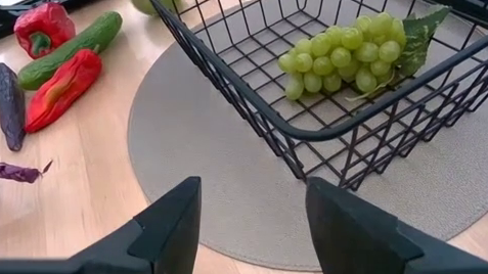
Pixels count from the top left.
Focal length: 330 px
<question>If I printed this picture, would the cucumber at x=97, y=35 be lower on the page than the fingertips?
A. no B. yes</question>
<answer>A</answer>
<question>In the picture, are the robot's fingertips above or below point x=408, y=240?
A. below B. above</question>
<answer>B</answer>
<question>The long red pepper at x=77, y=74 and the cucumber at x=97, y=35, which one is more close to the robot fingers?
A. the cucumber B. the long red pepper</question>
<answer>B</answer>
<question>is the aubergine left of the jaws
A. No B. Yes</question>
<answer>B</answer>
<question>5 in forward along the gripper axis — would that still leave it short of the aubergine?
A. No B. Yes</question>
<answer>B</answer>
